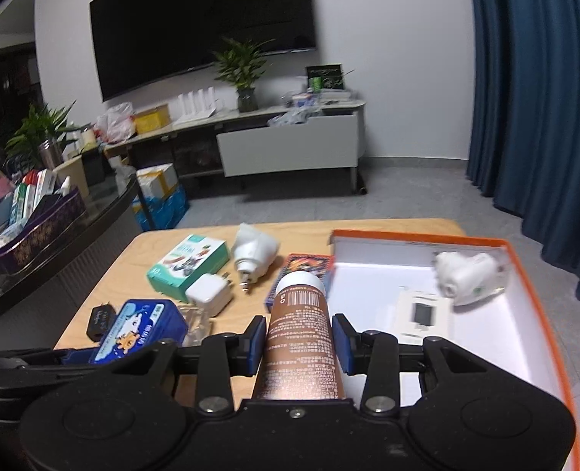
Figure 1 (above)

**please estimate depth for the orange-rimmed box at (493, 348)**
about 21.7 cm

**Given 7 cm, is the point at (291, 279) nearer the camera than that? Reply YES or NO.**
NO

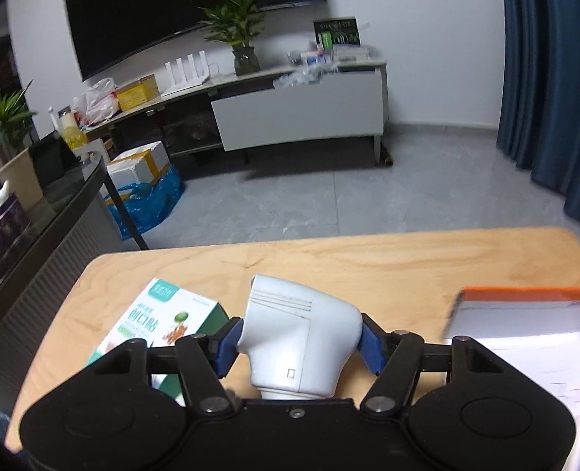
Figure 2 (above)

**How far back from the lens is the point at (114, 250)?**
about 53.4 cm

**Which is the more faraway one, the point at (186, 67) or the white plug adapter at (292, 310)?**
the point at (186, 67)

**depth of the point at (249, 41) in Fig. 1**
about 123.3 cm

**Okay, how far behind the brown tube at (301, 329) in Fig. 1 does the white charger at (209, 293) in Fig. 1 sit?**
about 18.5 cm

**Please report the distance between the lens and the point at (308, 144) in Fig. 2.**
about 141.4 cm

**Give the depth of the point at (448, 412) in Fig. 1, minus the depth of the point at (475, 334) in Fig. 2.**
-9.7 cm

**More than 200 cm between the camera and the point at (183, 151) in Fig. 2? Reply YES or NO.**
NO

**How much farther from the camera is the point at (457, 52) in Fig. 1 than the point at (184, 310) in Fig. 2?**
97.7 cm

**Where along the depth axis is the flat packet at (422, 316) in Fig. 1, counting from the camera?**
about 23.8 cm

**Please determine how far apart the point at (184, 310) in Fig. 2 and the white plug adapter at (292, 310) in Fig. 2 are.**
about 10.2 cm

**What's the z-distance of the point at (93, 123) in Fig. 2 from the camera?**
about 109.4 cm

